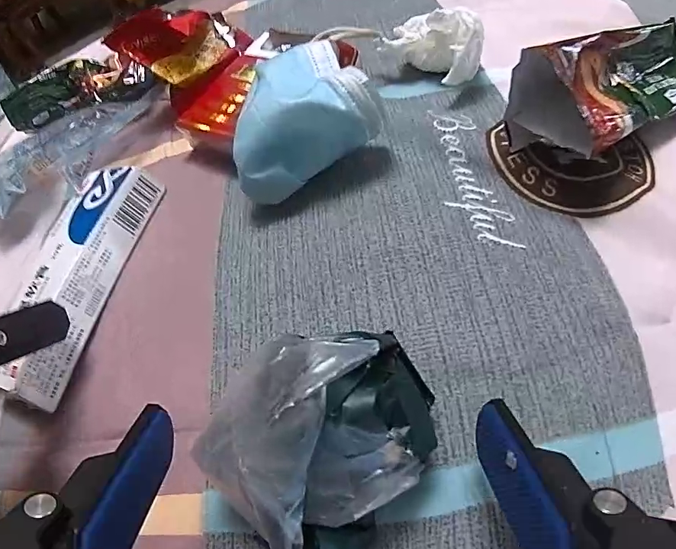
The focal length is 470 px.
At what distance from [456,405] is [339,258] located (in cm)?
7.7

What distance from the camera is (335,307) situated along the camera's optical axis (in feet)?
0.58

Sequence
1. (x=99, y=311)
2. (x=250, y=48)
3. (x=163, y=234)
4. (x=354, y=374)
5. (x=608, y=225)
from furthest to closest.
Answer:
1. (x=250, y=48)
2. (x=163, y=234)
3. (x=99, y=311)
4. (x=608, y=225)
5. (x=354, y=374)

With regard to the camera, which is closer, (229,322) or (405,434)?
(405,434)

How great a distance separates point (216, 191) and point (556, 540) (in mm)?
216

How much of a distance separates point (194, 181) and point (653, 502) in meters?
0.25

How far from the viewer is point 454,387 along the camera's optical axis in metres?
0.15

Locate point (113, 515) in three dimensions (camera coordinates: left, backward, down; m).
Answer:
(0.043, -0.074, 0.046)

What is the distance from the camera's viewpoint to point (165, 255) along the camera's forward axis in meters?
0.22

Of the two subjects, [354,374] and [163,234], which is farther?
[163,234]

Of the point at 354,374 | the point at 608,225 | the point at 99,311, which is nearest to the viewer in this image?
the point at 354,374

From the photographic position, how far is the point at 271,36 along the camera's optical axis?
10.35 inches

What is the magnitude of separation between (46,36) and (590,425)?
9.763ft

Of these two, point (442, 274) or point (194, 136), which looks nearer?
point (442, 274)

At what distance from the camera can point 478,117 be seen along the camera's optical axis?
0.734ft

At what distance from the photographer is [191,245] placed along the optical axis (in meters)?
0.22

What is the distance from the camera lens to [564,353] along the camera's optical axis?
0.479ft

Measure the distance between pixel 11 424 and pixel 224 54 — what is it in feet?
0.80

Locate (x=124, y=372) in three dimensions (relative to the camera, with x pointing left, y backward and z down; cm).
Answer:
(9.0, -18.2, 4.1)

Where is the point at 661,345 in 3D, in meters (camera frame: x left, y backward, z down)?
(-0.115, -0.137, 0.025)

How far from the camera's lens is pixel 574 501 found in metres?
0.07

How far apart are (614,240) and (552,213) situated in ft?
0.10

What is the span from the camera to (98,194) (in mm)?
226
